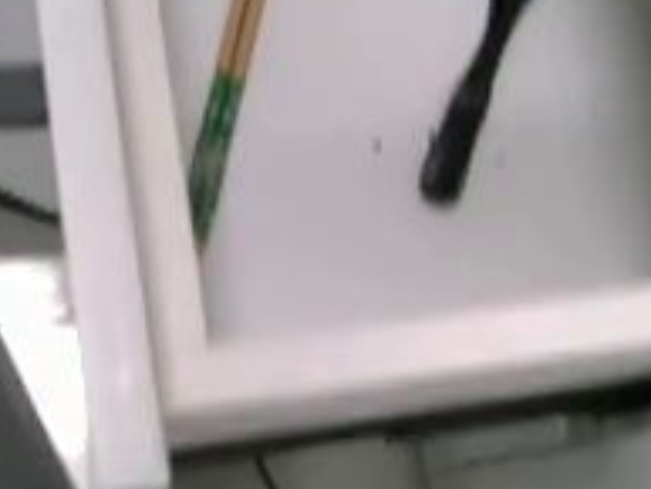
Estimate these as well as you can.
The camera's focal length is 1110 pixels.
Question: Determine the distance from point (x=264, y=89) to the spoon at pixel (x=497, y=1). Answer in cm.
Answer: 10.1 centimeters

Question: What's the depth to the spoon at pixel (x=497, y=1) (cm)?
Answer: 45.3 centimeters

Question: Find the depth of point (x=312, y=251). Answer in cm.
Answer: 44.0 centimeters

